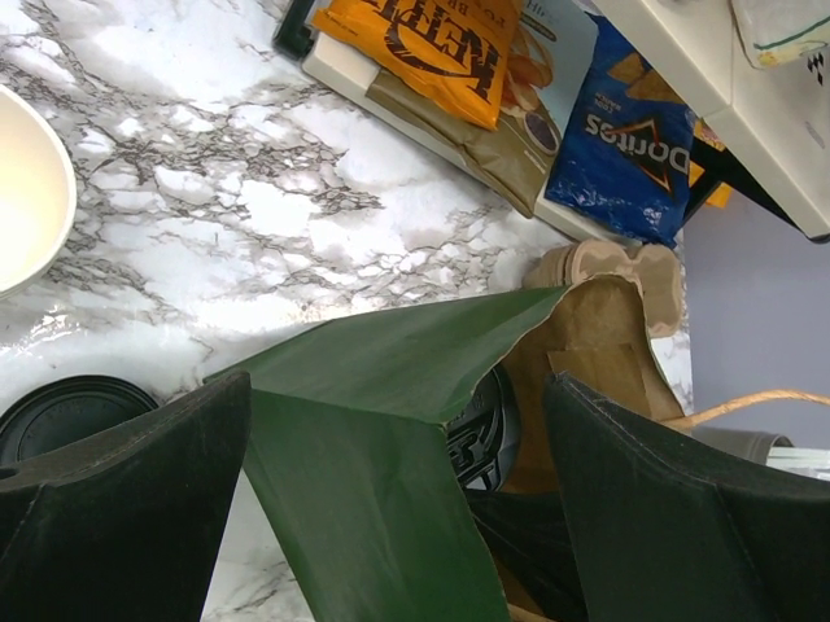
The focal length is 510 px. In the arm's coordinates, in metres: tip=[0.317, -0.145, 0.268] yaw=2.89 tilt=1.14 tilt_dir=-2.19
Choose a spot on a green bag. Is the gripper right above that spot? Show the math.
Green bag: pixel (405, 389)
Where the gripper would land: (185, 384)
Gap right in the picture ≈ 0.014 m
Gap up in the picture ≈ -0.003 m
Picture right, in the arm's axes = (cos(yaw), sin(yaw)) = (cos(2.89), sin(2.89)) = (-0.969, 0.249)
Picture up, in the arm's axes = (-sin(yaw), cos(yaw)) = (-0.249, -0.969)
Move = gap right · picture right + gap up · picture up = 0.014 · (-0.969, 0.249) + (-0.003) · (-0.249, -0.969) = (-0.013, 0.006) m
Target = tip + move = (0.317, -0.145) + (-0.013, 0.006) = (0.304, -0.139) m
Length of the move = √((-0.013)² + 0.006²) = 0.014 m
Lined up (within 0.02 m)? 0.014 < 0.02, so yes
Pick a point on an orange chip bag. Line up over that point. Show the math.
Orange chip bag: pixel (445, 46)
Where the gripper would land: (185, 384)
Gap right in the picture ≈ 0.160 m
Gap up in the picture ≈ 0.271 m
Picture right, in the arm's axes = (cos(yaw), sin(yaw)) = (cos(2.89), sin(2.89)) = (-0.969, 0.249)
Picture up, in the arm's axes = (-sin(yaw), cos(yaw)) = (-0.249, -0.969)
Move = gap right · picture right + gap up · picture up = 0.160 · (-0.969, 0.249) + 0.271 · (-0.249, -0.969) = (-0.223, -0.223) m
Target = tip + move = (0.317, -0.145) + (-0.223, -0.223) = (0.094, -0.368) m
Length of the move = √((-0.223)² + (-0.223)²) = 0.315 m
Lined up to begin with (within 0.02 m)? 0.315 ≥ 0.02, so no
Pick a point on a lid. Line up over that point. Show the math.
Lid: pixel (73, 408)
Where the gripper would land: (185, 384)
Gap right in the picture ≈ -0.065 m
Gap up in the picture ≈ -0.015 m
Picture right, in the arm's axes = (cos(yaw), sin(yaw)) = (cos(2.89), sin(2.89)) = (-0.969, 0.249)
Picture up, in the arm's axes = (-sin(yaw), cos(yaw)) = (-0.249, -0.969)
Move = gap right · picture right + gap up · picture up = -0.065 · (-0.969, 0.249) + (-0.015) · (-0.249, -0.969) = (0.067, -0.002) m
Target = tip + move = (0.317, -0.145) + (0.067, -0.002) = (0.384, -0.147) m
Length of the move = √(0.067² + (-0.002)²) = 0.067 m
Lined up to begin with (within 0.02 m)? 0.067 ≥ 0.02, so no
